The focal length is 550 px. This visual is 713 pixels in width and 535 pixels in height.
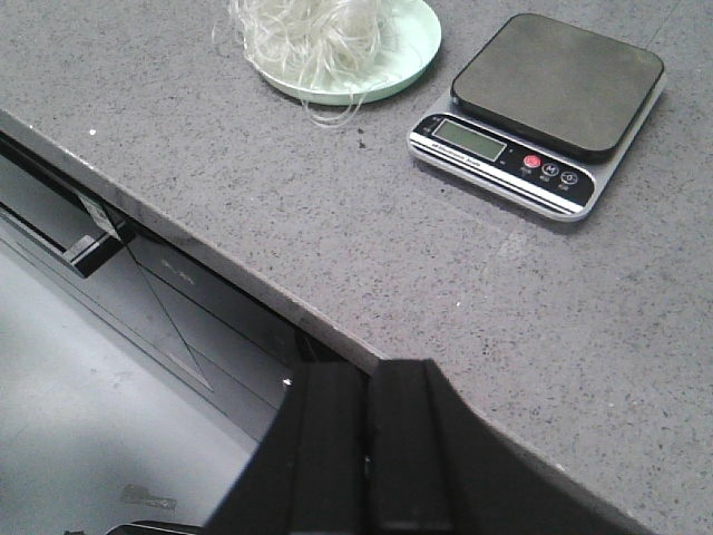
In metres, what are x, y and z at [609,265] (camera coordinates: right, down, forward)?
(0.177, 0.008, 0.381)

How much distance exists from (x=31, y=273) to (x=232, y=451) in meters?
0.741

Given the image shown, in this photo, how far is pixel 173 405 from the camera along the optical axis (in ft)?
4.038

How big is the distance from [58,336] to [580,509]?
1479 mm

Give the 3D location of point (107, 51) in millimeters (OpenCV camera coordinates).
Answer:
(-238, -197, 537)

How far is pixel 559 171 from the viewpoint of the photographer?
0.403 meters

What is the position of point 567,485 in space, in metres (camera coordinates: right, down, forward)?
(0.120, 0.129, 0.310)

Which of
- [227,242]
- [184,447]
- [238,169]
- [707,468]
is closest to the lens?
[707,468]

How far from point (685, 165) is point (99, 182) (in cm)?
46.9

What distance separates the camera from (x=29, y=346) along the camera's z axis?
1.322 m

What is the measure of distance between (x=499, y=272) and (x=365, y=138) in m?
0.163

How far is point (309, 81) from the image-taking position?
0.480 metres

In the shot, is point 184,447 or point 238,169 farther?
point 184,447

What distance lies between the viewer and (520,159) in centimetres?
41.1

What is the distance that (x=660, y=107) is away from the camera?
1.560 feet

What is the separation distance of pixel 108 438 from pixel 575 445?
3.714ft

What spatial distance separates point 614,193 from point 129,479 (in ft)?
3.612

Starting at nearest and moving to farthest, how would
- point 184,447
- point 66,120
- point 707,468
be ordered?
1. point 707,468
2. point 66,120
3. point 184,447

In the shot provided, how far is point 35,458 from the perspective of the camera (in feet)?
3.839

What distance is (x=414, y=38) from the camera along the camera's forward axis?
0.529 m

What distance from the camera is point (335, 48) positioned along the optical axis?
47.3 centimetres

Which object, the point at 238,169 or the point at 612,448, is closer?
the point at 612,448
